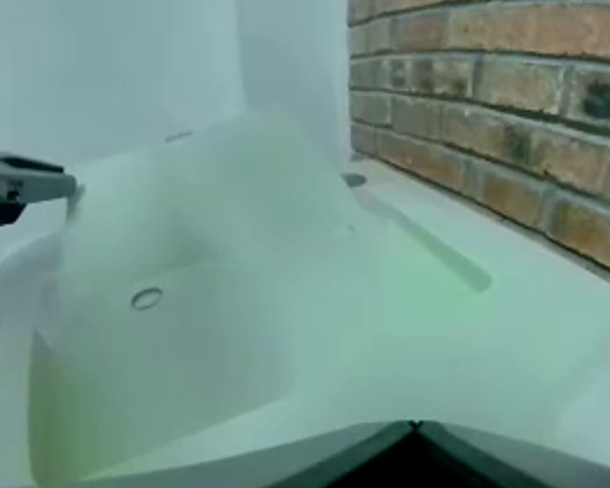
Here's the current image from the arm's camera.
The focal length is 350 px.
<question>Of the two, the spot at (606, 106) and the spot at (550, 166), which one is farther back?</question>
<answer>spot at (550, 166)</answer>
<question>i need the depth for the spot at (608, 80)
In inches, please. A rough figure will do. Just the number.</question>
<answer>8</answer>
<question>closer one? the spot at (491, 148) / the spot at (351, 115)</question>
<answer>spot at (491, 148)</answer>
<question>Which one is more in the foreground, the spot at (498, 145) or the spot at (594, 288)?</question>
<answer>spot at (594, 288)</answer>
